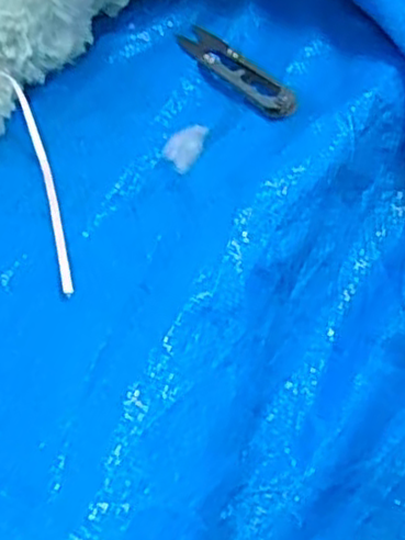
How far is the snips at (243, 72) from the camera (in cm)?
41.2
